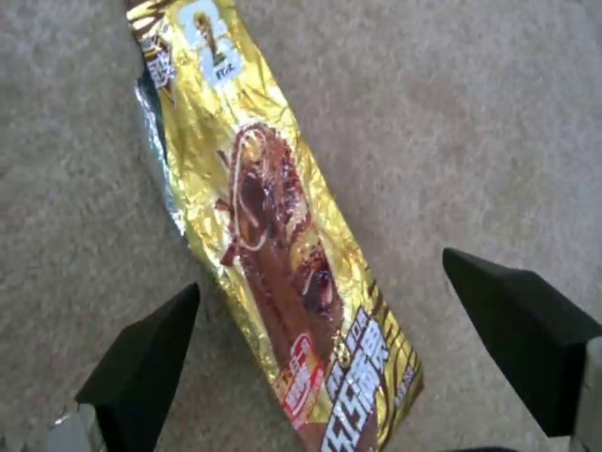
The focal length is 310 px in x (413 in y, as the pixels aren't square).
From the camera, the surface at (397, 62) is more distant than the surface at (187, 189) by 0.08 m.
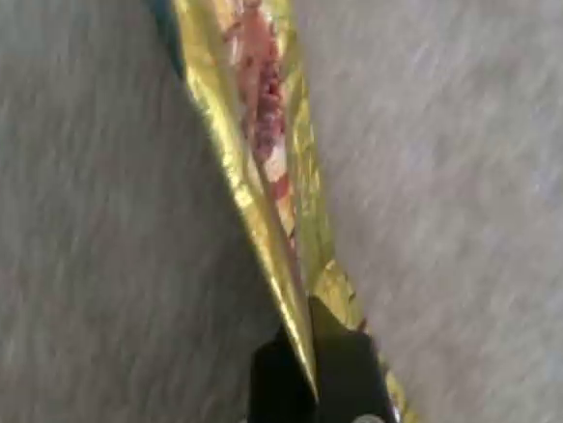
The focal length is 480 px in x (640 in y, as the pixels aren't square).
From the camera, the surface at (534, 93) is more distant than the surface at (383, 69) by 0.03 m.
